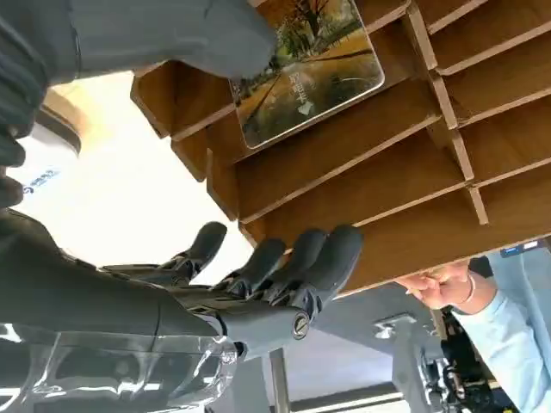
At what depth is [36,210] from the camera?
0.336 m

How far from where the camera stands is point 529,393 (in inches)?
26.86

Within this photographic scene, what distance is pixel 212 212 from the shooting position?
0.368 metres

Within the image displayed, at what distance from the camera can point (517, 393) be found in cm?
69.1

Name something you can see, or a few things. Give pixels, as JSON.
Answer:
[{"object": "card", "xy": [310, 60]}]

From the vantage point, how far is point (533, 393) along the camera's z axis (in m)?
0.680

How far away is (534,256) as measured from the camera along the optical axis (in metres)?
0.761

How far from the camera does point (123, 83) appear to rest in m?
0.239
